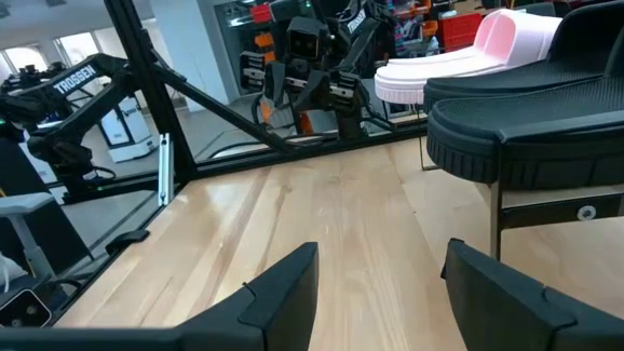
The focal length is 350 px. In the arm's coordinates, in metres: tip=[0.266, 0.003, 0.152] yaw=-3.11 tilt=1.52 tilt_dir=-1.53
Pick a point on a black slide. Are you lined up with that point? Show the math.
Black slide: pixel (598, 131)
Going straight down, the gripper lands: below the image
Offset right in the image ≈ 0.091 m
Offset up in the image ≈ 0.041 m
Image right, in the arm's axes = (cos(yaw), sin(yaw)) = (cos(-3.11), sin(-3.11)) = (-1.000, -0.032)
Image up, in the arm's axes = (-sin(yaw), cos(yaw)) = (0.032, -1.000)
Move = offset right × image right + offset up × image up = 0.091 × (-1.000, -0.032) + 0.041 × (0.032, -1.000) = (-0.090, -0.044) m
New position = tip + move = (0.266, 0.003) + (-0.090, -0.044) = (0.176, -0.041) m
Distance to move = √((-0.090)² + (-0.044)²) = 0.100 m
Lined up (within 0.02 m)? 0.100 ≥ 0.02, so no
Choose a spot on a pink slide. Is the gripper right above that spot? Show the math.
Pink slide: pixel (519, 39)
Going straight down, the gripper lands: below the image
Offset right in the image ≈ 0.150 m
Offset up in the image ≈ 0.242 m
Image right, in the arm's axes = (cos(yaw), sin(yaw)) = (cos(-3.11), sin(-3.11)) = (-1.000, -0.032)
Image up, in the arm's axes = (-sin(yaw), cos(yaw)) = (0.032, -1.000)
Move = offset right × image right + offset up × image up = 0.150 × (-1.000, -0.032) + 0.242 × (0.032, -1.000) = (-0.142, -0.247) m
New position = tip + move = (0.266, 0.003) + (-0.142, -0.247) = (0.124, -0.244) m
Distance to move = √((-0.142)² + (-0.247)²) = 0.285 m
Lined up (within 0.02 m)? 0.285 ≥ 0.02, so no
